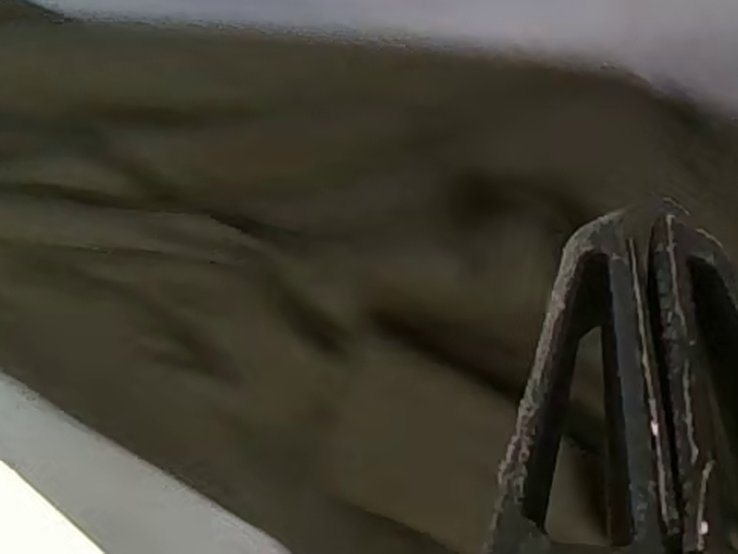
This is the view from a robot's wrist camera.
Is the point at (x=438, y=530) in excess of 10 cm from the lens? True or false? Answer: True.
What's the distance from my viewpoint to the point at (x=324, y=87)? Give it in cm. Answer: 35.7 cm.
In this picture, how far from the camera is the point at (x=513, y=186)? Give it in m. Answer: 0.314 m.
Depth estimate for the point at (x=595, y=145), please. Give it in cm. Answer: 29.0 cm.
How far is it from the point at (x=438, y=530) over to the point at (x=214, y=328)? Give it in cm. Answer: 12.1 cm.
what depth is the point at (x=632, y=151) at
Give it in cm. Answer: 27.9 cm.
